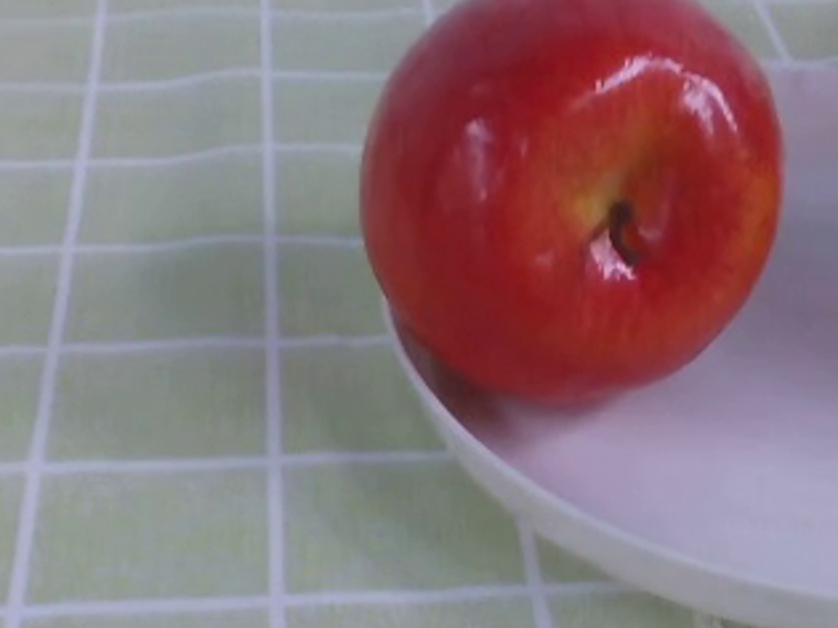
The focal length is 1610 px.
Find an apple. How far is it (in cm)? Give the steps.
Position in the image: (573, 182)
Opposite edges: (415, 341), (726, 30)
Span in the image = sqrt((726 - 415)**2 + (341 - 30)**2) = 440 px
Physical span ~ 7.8 cm
Distance = focal length * physical span / span in the image = 1610 * 7.8 / 440 = 28.5 cm
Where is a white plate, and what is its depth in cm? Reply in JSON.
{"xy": [826, 480], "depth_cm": 31.4}
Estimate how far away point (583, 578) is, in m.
0.299
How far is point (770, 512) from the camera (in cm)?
30.8
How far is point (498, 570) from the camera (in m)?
0.301
